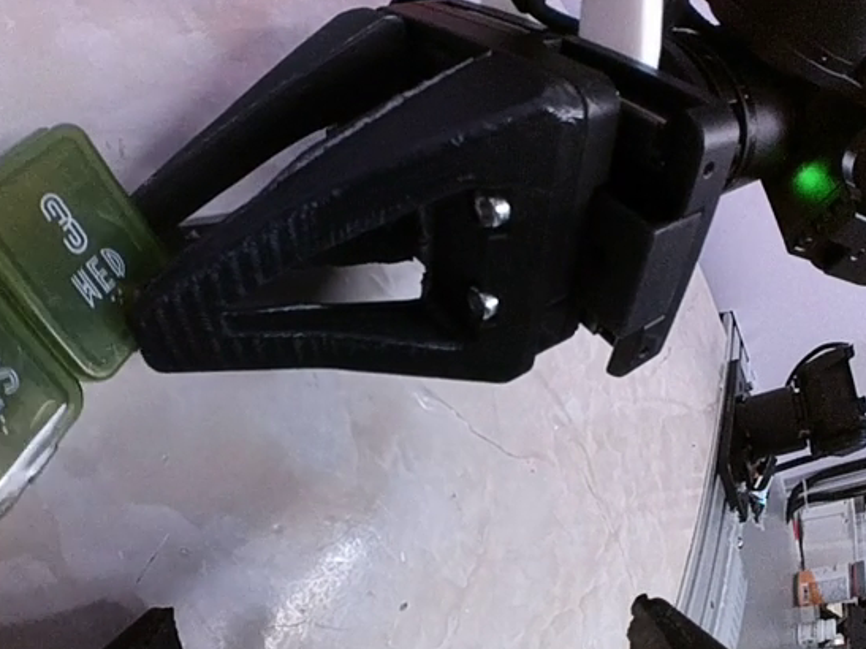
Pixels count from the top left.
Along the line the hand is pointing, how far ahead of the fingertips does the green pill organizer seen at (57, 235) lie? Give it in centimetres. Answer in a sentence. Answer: Only counting the approach direction, the green pill organizer seen at (57, 235) is forward of the fingertip plane by 2.1 centimeters.
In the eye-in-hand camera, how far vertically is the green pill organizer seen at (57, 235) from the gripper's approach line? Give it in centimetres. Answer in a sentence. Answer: In the wrist view, the vertical jog that puts the tool tip in line with the green pill organizer seen at (57, 235) is 7.1 centimeters up.
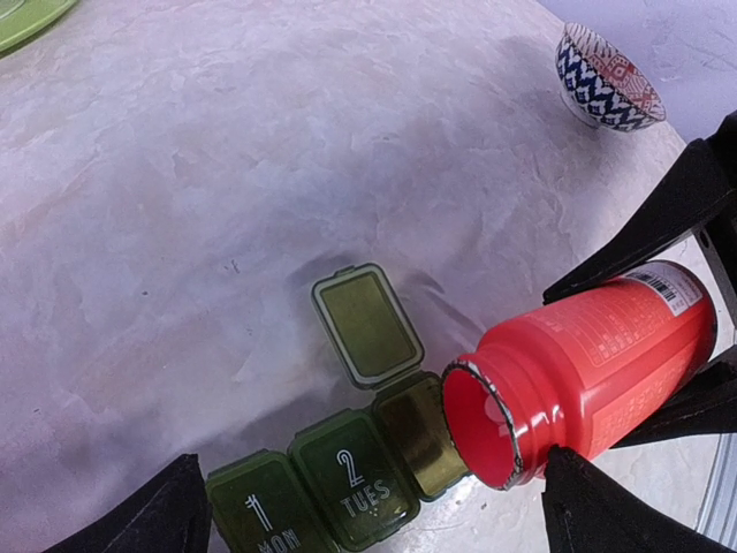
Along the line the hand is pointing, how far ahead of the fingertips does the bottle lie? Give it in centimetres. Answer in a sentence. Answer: Only counting the approach direction, the bottle is forward of the fingertip plane by 0.9 centimeters.
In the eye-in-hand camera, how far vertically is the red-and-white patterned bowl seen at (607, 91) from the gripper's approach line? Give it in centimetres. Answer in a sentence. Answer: In the wrist view, the vertical jog that puts the tool tip in line with the red-and-white patterned bowl is 10.3 centimeters up.
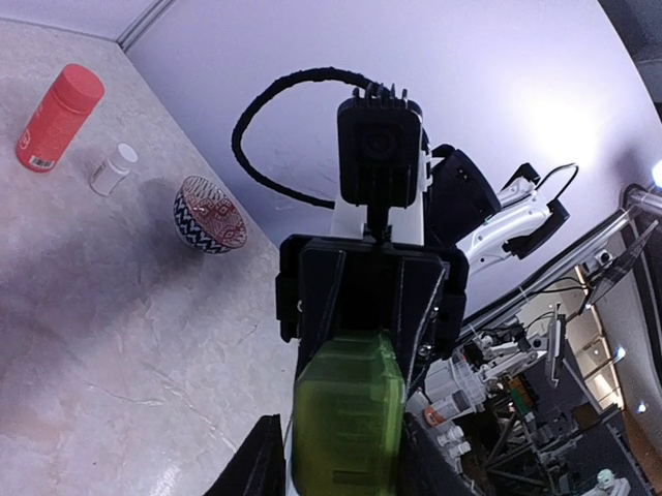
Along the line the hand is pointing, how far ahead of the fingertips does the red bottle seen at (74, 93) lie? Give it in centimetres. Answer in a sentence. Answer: Only counting the approach direction, the red bottle seen at (74, 93) is forward of the fingertip plane by 22.3 centimeters.
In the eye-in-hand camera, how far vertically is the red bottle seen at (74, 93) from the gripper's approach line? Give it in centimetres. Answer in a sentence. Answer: In the wrist view, the vertical jog that puts the tool tip in line with the red bottle seen at (74, 93) is 10.2 centimeters up.
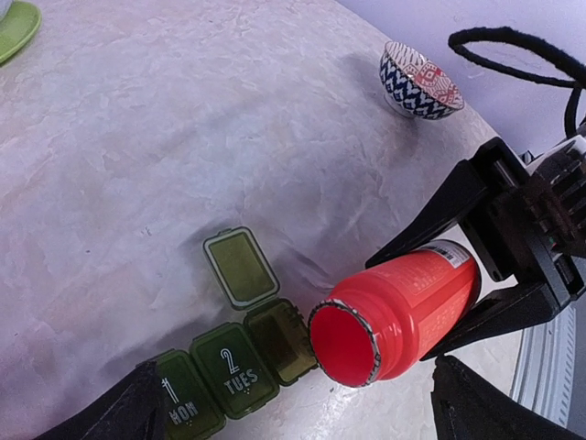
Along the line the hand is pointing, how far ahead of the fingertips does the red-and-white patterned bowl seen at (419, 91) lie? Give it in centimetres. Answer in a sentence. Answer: Only counting the approach direction, the red-and-white patterned bowl is forward of the fingertip plane by 26.1 centimeters.
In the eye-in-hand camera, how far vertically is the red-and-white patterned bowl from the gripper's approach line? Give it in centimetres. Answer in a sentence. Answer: In the wrist view, the vertical jog that puts the tool tip in line with the red-and-white patterned bowl is 7.5 centimeters up.
